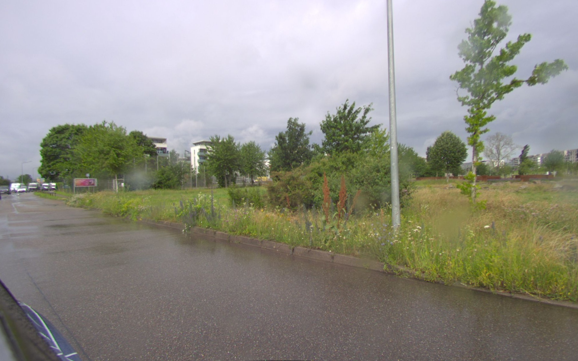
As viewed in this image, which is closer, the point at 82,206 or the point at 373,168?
the point at 373,168

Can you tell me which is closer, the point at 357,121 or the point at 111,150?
the point at 357,121

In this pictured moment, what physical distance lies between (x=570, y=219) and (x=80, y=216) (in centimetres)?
1864

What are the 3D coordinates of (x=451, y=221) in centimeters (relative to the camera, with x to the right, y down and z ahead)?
(402, 98, 721)

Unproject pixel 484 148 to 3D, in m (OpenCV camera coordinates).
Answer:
(5.03, -0.75, 7.54)

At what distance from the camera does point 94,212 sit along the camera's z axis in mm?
17304

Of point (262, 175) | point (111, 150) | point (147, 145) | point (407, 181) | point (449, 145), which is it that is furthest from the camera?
point (147, 145)

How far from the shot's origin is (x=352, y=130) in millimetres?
15366

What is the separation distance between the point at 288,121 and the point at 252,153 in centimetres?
2636

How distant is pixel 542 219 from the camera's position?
6863 millimetres

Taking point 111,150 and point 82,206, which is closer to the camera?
point 82,206

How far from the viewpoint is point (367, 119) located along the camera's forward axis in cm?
1537

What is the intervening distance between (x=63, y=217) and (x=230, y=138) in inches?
1426

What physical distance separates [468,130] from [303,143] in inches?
1260

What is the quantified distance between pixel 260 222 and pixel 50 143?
228ft

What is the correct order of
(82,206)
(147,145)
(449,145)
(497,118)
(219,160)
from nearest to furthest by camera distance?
(497,118) → (82,206) → (449,145) → (219,160) → (147,145)

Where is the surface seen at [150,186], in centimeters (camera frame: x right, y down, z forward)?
(-1534, 84, 3451)

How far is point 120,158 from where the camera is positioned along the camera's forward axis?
32.0 m

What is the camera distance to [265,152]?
6696 cm

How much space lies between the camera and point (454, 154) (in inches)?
1676

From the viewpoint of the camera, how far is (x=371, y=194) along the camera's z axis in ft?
27.8

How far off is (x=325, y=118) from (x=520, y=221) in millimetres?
10413

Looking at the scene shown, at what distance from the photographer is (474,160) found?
24.6 ft
